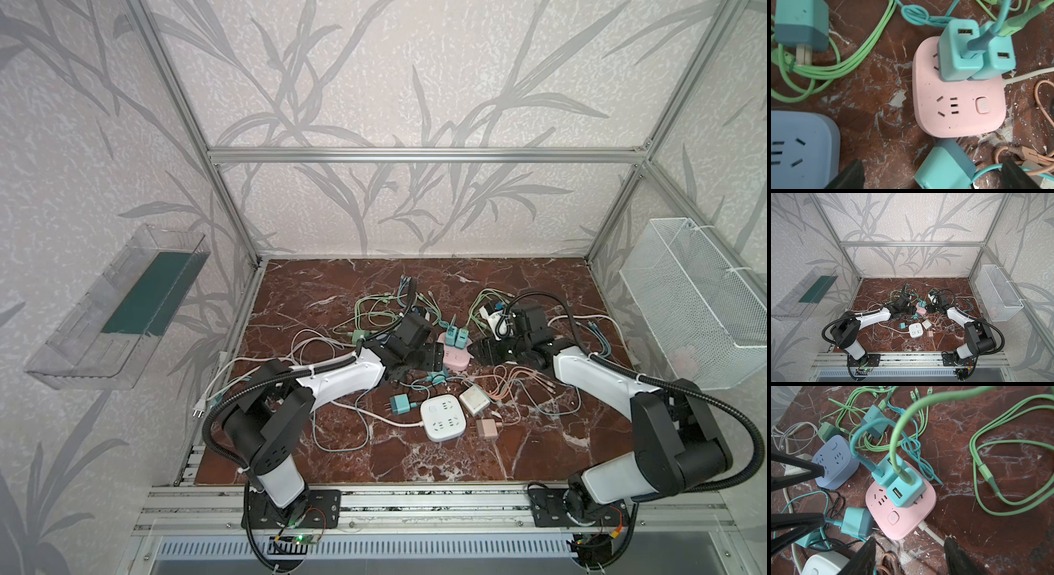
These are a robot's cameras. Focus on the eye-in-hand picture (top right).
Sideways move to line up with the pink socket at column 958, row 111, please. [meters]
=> right by 0.028 m
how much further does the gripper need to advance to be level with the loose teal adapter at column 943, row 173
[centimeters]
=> about 3.4 cm
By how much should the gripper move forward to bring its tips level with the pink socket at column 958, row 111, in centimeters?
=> about 7.1 cm
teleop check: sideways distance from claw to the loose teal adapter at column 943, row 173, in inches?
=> right by 0.4 in
